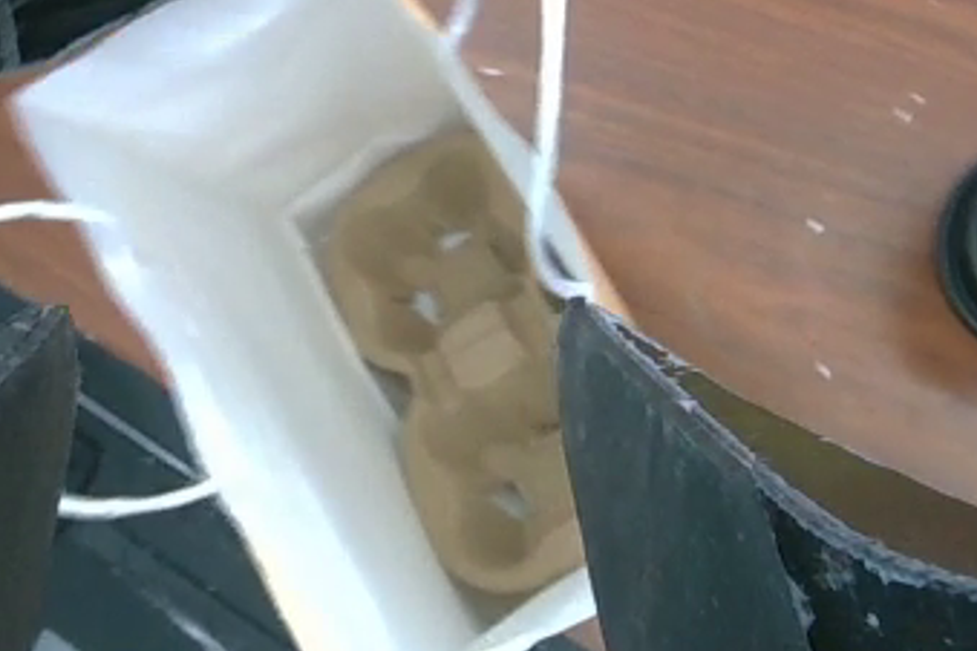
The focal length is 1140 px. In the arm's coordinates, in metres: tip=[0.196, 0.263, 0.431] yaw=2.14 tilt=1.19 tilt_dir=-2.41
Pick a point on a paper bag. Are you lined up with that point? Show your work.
Paper bag: pixel (220, 119)
Going straight down, the gripper lands at: (665, 461)
Gap right in the picture ≈ -0.128 m
Gap up in the picture ≈ 0.117 m
Picture right, in the arm's axes = (cos(yaw), sin(yaw)) = (cos(2.14), sin(2.14)) = (-0.539, 0.842)
Picture up, in the arm's axes = (-sin(yaw), cos(yaw)) = (-0.842, -0.539)
Move = gap right · picture right + gap up · picture up = -0.128 · (-0.539, 0.842) + 0.117 · (-0.842, -0.539) = (-0.030, -0.171) m
Target = tip + move = (0.196, 0.263) + (-0.030, -0.171) = (0.166, 0.092) m
Distance to move = √((-0.030)² + (-0.171)²) = 0.174 m
Lined up (within 0.02 m)? 0.174 ≥ 0.02, so no
